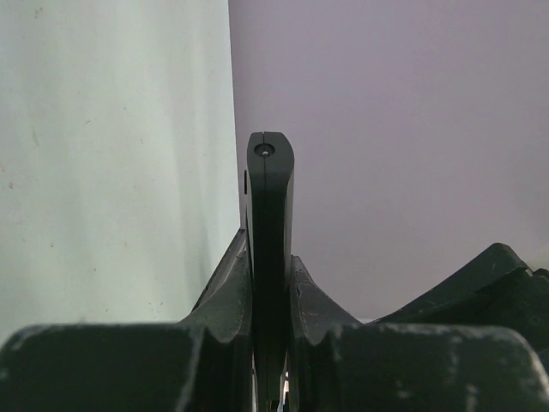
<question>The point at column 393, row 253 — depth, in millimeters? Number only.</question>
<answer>798</answer>
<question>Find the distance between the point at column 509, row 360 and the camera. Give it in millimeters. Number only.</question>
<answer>43</answer>
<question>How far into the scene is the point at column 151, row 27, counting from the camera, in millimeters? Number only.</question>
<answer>306</answer>
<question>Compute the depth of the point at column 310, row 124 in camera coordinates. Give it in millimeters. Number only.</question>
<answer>722</answer>
